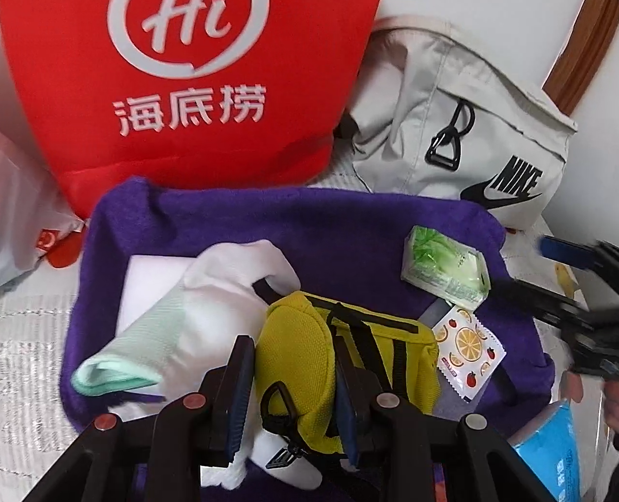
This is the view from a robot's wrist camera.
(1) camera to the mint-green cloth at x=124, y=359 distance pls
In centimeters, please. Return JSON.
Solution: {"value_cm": 10.1}
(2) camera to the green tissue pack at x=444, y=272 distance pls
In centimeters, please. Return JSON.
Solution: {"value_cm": 20.9}
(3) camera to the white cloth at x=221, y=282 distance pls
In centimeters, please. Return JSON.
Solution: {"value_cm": 15.2}
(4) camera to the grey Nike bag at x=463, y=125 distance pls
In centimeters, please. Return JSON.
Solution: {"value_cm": 21.5}
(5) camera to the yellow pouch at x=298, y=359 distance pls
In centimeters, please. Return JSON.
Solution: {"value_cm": 9.8}
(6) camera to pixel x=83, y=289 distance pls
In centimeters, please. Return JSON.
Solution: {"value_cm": 13.6}
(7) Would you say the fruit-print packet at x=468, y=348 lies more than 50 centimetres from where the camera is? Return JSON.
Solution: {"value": false}
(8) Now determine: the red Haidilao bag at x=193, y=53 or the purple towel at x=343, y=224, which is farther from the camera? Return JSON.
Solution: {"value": "purple towel"}
